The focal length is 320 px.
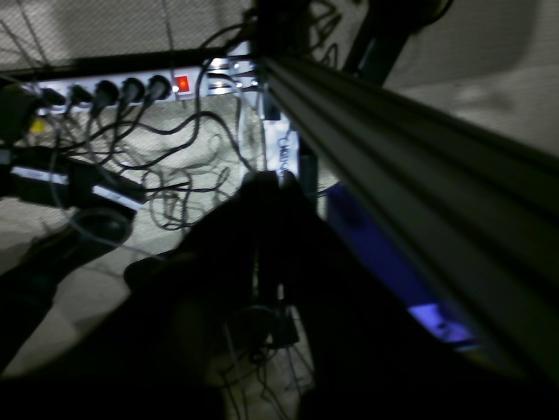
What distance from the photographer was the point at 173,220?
67.6 cm

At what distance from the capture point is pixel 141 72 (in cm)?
49.5

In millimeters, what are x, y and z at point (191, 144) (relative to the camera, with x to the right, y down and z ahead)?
(-169, -126, 604)

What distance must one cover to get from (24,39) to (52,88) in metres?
0.08

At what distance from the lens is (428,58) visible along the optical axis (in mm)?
605

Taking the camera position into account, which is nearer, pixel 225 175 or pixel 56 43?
pixel 56 43

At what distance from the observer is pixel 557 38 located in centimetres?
62.6

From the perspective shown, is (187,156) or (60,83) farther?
(187,156)

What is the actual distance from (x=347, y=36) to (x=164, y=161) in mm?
402

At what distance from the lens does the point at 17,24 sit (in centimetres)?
45.2

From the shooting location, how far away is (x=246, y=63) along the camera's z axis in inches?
20.42

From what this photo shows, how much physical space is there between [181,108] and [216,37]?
0.14 m

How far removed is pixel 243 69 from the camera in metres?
0.52

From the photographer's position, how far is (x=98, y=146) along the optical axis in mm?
575

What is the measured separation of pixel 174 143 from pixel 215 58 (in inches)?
6.85

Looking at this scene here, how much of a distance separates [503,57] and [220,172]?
1.961 feet

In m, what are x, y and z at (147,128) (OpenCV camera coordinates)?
(-0.244, -0.149, 0.575)

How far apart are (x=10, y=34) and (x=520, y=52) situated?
0.89 m

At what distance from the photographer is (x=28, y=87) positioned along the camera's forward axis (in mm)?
479

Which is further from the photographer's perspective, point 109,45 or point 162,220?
point 162,220

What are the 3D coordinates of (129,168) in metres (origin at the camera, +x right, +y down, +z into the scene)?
(-0.293, -0.081, 0.608)
